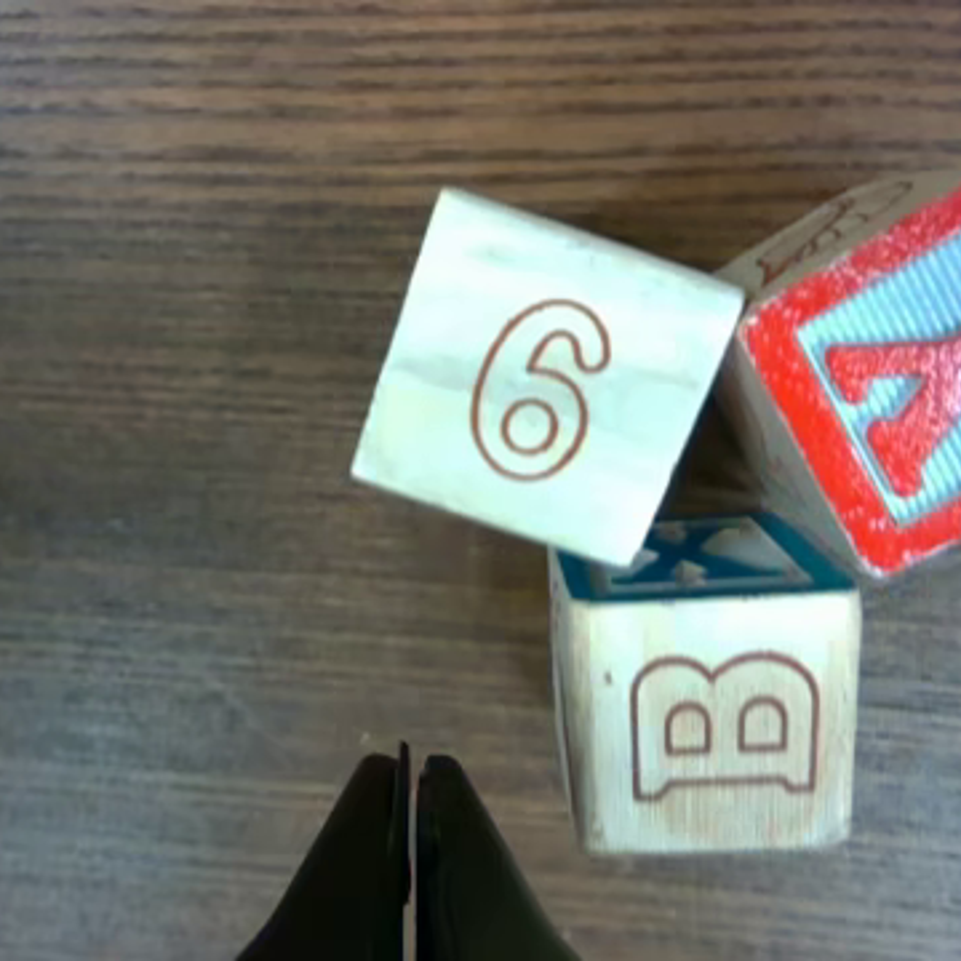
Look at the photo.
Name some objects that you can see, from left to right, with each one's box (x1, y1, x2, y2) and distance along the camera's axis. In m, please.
1. wooden alphabet block: [352, 190, 742, 563], 0.083 m
2. wooden alphabet block: [550, 513, 860, 854], 0.089 m

